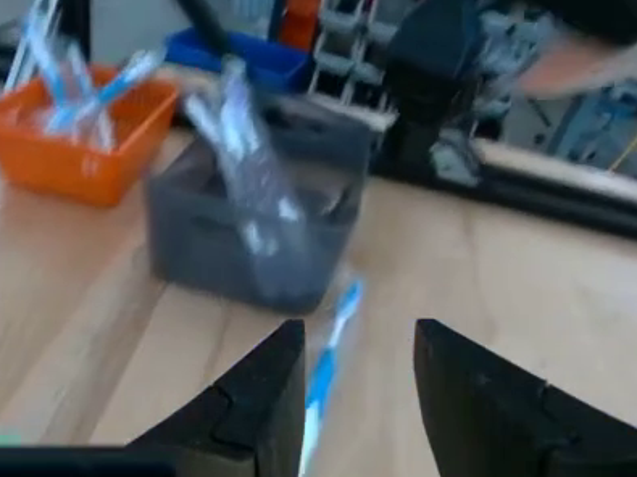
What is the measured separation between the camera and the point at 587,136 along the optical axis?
10.516 ft

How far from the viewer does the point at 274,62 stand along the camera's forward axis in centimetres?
219.5

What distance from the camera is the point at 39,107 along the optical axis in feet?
1.42

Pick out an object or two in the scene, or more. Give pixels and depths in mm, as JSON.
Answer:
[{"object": "blue toothbrush", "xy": [329, 358], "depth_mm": 331}]

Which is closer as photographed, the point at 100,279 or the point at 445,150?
the point at 100,279

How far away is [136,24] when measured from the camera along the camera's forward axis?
317.8 cm

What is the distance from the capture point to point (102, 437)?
0.25 m

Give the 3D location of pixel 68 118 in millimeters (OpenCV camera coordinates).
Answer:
(-195, -94, 404)

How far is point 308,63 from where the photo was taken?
214.0 centimetres

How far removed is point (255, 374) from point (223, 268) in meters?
0.27

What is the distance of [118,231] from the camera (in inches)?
15.36

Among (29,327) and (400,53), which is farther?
(400,53)

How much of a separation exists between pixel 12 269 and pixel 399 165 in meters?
0.37

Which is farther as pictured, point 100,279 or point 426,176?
point 426,176

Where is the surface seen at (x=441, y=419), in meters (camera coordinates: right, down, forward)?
(0.021, 0.031, 0.088)

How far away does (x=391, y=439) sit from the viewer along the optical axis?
29.2cm

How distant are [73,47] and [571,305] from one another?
50.7cm

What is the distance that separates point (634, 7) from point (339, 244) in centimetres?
23.5
